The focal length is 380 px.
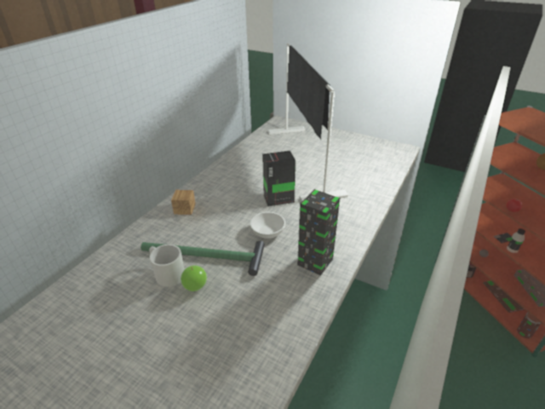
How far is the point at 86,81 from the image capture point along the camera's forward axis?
108.5 cm

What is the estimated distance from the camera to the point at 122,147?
4.154 ft

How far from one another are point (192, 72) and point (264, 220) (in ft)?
2.24

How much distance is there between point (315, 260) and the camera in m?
0.98

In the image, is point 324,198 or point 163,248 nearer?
point 324,198

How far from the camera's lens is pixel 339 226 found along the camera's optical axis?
1.17 m

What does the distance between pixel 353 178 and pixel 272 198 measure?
0.34 m

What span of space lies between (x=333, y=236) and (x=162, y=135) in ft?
2.57

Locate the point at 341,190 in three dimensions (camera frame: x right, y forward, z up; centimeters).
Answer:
(23.4, 129.8, 4.7)

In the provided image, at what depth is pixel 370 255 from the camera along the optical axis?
2000 millimetres

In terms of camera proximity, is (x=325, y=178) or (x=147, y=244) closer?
(x=147, y=244)

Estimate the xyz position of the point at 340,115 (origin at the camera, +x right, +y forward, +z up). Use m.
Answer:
(0.293, 1.661, 0.385)

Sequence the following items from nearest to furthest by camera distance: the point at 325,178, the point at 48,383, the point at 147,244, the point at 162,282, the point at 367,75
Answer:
1. the point at 48,383
2. the point at 162,282
3. the point at 147,244
4. the point at 325,178
5. the point at 367,75

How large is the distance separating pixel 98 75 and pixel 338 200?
0.78 metres

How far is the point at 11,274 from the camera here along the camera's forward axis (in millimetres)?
1054

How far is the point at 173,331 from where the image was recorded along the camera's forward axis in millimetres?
877

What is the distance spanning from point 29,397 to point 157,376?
248mm

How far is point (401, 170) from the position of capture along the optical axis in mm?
1416

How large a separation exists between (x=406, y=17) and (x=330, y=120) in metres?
0.55

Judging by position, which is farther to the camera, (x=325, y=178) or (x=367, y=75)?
(x=367, y=75)

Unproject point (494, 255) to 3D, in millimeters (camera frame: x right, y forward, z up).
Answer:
(1162, 2014, -265)

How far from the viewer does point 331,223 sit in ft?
3.07

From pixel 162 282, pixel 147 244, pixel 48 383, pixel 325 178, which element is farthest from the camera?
pixel 325 178
